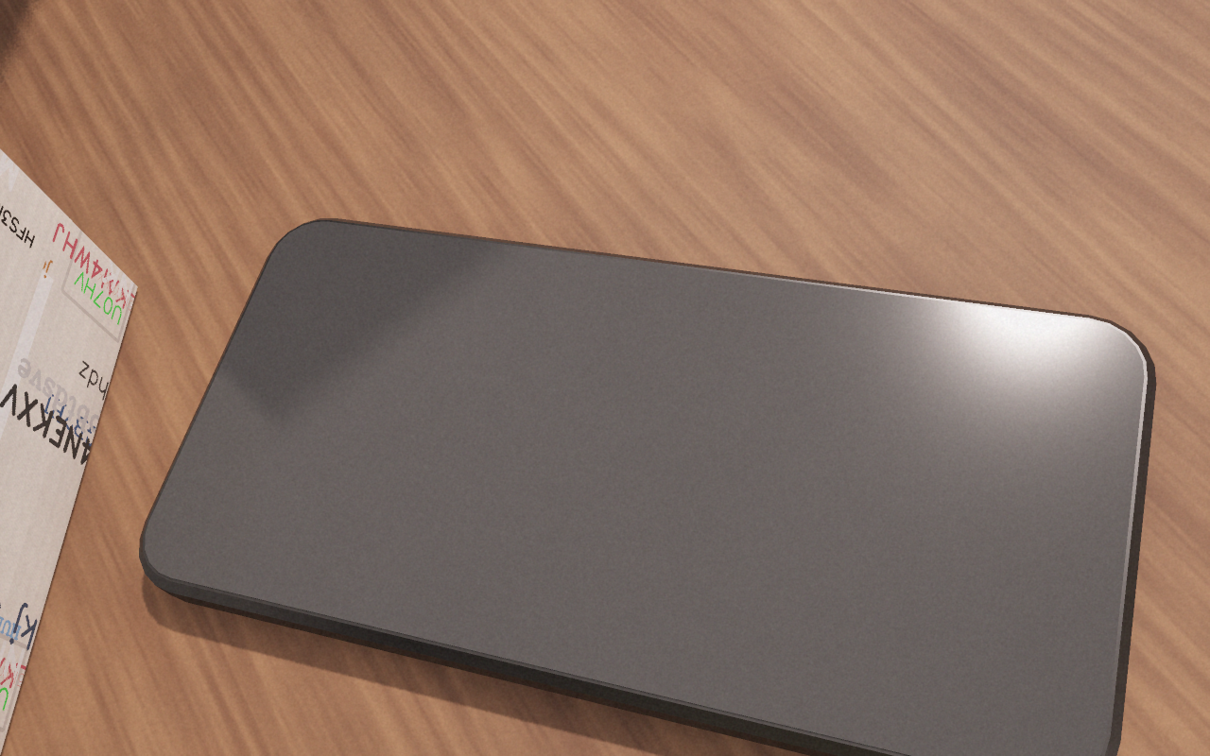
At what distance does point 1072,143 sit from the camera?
8.45 inches

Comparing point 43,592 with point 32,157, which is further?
point 32,157

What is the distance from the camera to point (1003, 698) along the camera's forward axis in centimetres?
16.6

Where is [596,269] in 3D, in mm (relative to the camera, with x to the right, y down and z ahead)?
(-2, -19, 212)

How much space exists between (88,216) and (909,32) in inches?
6.67

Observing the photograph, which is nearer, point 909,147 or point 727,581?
point 727,581

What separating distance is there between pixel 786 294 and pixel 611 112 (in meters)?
0.060

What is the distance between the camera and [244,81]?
0.866 feet

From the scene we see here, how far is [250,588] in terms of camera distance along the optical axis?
197mm

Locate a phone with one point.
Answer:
(678,489)

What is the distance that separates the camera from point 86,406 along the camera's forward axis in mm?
225

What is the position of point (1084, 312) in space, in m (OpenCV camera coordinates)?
(0.078, -0.011, 0.199)

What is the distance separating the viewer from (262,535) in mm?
201

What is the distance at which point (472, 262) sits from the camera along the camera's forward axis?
21.8 cm

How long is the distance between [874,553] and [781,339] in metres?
0.039

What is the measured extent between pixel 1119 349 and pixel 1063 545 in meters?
0.033

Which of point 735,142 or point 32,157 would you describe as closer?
point 735,142

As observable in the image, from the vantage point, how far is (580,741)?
0.183 m
